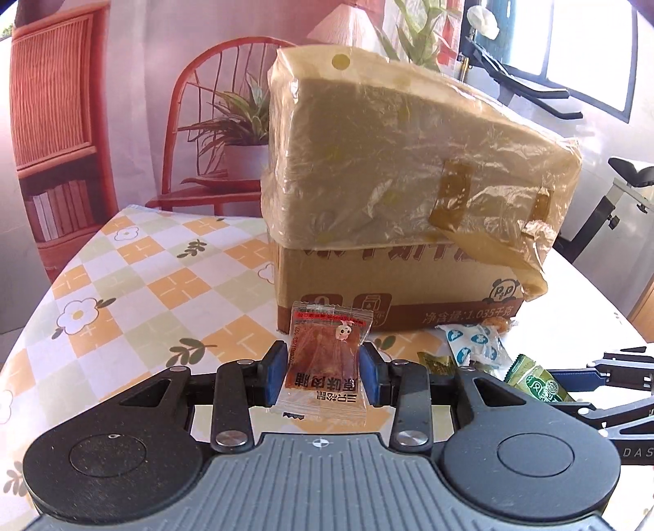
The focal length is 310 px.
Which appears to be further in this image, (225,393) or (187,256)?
(187,256)

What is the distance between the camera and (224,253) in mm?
373

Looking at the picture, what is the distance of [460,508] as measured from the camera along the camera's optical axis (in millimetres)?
38

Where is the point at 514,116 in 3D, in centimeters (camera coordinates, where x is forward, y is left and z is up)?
(17.9, -15.0, 12.6)

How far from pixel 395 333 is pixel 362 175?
168 millimetres

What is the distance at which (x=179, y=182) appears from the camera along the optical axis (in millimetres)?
580

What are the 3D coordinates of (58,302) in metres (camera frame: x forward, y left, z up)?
(0.258, 0.306, -0.029)

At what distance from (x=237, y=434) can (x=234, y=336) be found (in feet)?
0.707

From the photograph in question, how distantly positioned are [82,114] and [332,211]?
0.521 meters

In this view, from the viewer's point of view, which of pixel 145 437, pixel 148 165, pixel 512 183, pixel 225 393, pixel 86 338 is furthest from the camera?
pixel 148 165

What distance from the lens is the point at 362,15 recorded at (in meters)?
0.543

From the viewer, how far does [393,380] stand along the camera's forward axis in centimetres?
10.0

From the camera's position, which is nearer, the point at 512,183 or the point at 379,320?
the point at 512,183

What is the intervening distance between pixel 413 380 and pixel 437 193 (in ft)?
0.516

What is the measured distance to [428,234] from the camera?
0.225 meters

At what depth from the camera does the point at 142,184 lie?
0.523 m

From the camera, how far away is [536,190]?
0.216 m

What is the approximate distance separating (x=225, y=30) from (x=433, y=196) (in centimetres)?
54.5

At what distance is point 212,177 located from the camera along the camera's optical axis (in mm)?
617

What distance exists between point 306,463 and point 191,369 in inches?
8.34

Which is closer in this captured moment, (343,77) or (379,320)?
(343,77)

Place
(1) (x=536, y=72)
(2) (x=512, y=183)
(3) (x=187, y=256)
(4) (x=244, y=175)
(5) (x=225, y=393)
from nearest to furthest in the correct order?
(5) (x=225, y=393) → (2) (x=512, y=183) → (3) (x=187, y=256) → (4) (x=244, y=175) → (1) (x=536, y=72)

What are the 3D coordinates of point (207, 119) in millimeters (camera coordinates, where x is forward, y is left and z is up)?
(530, 229, 321)
